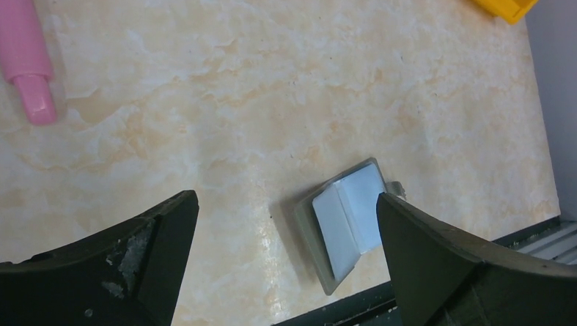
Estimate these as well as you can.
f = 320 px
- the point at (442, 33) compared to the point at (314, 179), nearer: the point at (314, 179)
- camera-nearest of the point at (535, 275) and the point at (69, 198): the point at (535, 275)
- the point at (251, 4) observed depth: 36 centimetres
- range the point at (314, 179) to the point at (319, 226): 6 centimetres
